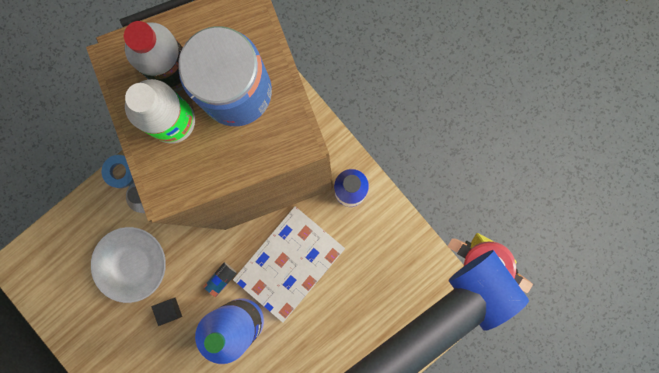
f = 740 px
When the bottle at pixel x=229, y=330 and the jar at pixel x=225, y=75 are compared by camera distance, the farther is the bottle.
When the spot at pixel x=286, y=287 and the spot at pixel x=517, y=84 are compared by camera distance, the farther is the spot at pixel x=517, y=84.
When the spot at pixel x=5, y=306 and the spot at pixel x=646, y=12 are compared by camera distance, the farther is the spot at pixel x=646, y=12.
